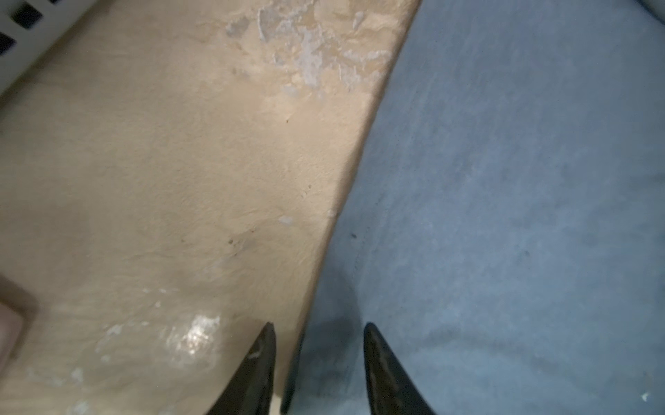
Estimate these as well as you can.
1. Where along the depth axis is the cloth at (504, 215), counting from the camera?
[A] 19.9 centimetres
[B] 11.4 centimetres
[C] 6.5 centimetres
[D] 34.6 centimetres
B
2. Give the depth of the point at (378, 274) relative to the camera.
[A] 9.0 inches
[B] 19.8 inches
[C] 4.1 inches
C
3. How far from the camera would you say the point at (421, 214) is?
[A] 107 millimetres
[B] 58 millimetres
A
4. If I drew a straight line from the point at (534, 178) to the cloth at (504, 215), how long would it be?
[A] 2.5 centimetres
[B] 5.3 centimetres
A
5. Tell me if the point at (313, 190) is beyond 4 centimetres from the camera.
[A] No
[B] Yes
B
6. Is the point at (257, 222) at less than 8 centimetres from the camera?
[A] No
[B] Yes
A
